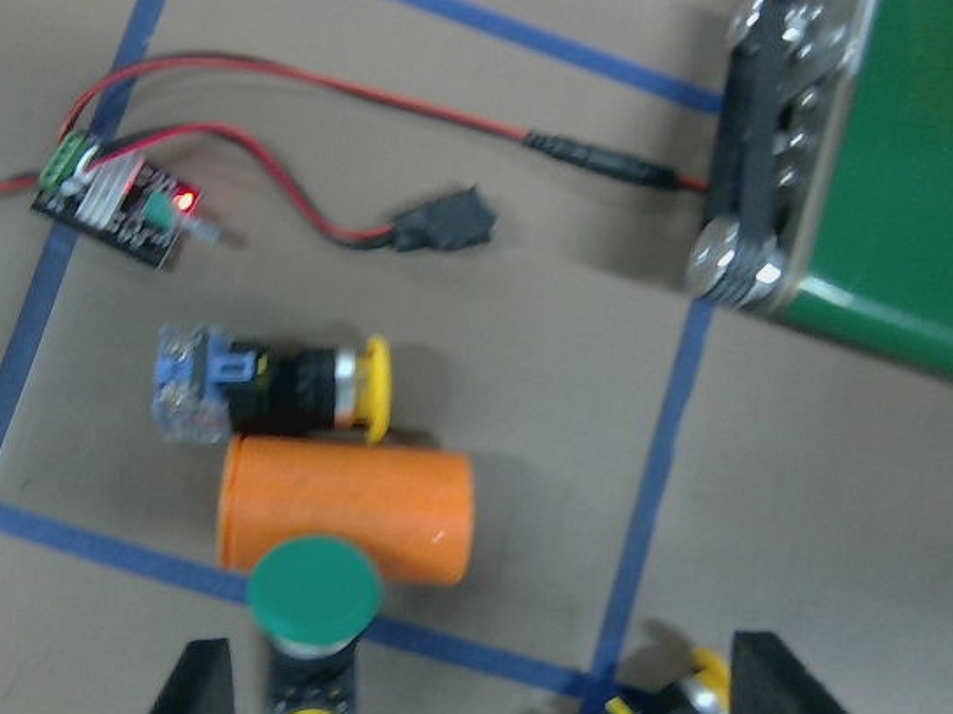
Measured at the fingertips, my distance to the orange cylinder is 90 mm.
